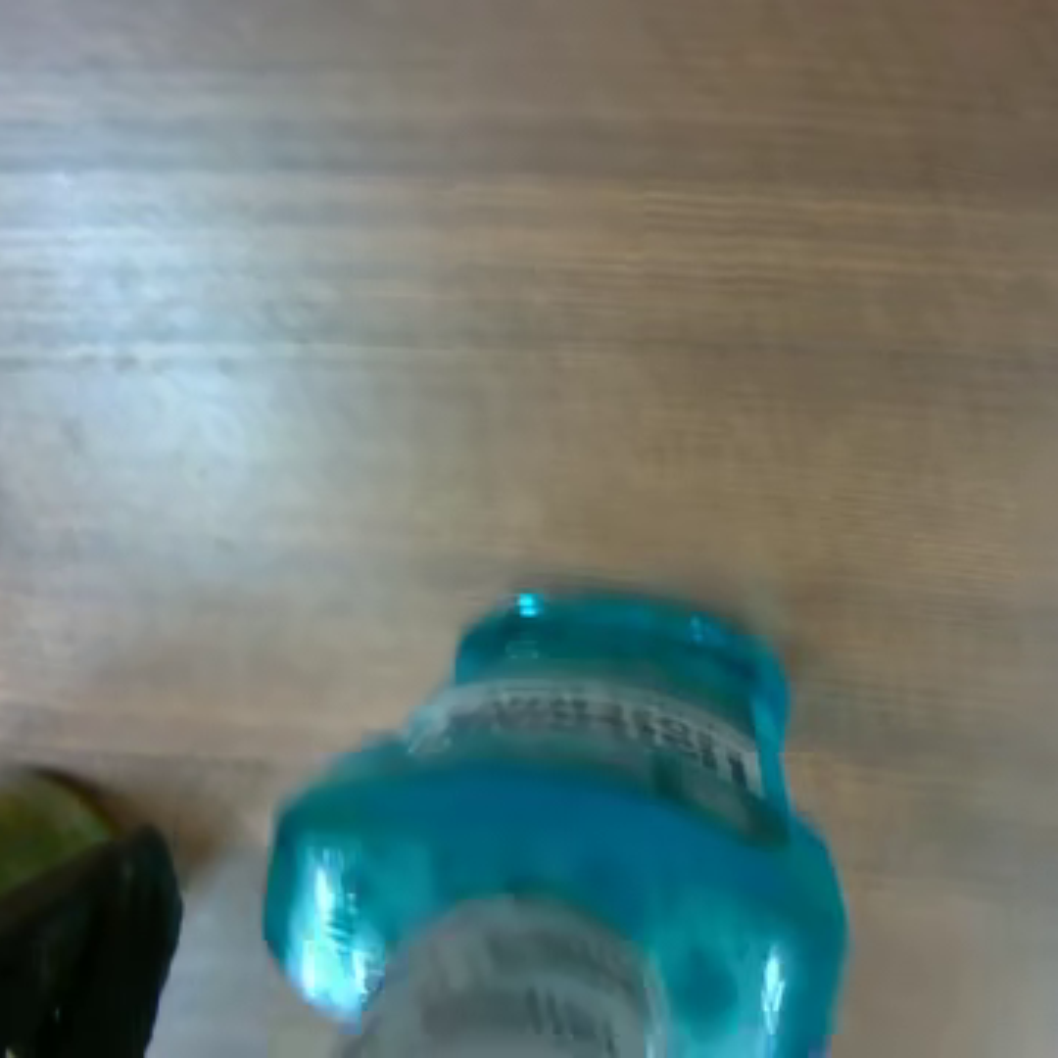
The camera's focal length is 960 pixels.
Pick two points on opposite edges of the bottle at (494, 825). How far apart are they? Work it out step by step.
Physical size ≈ 7.2 cm
Edges: (277, 825), (806, 825)
Size in the image = 806 - 277 = 529 px
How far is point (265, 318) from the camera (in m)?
0.242
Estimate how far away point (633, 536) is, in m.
0.241
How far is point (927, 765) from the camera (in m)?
0.243
